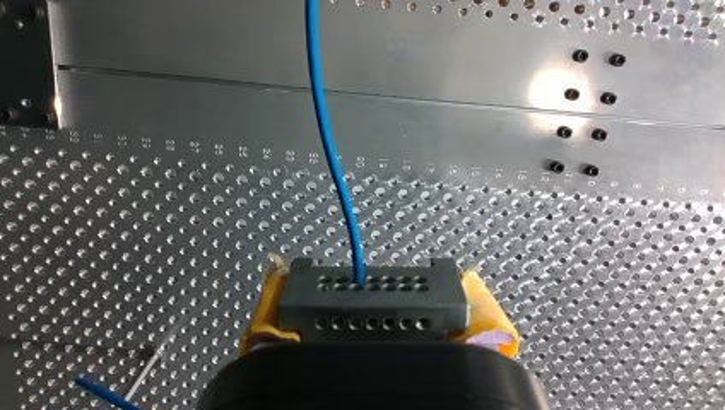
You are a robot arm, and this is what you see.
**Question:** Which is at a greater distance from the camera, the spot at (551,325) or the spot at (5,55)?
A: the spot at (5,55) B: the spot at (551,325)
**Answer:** B: the spot at (551,325)

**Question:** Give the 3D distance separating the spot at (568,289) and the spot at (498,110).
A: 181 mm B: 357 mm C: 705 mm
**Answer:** A: 181 mm

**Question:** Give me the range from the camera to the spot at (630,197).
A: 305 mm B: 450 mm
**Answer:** B: 450 mm

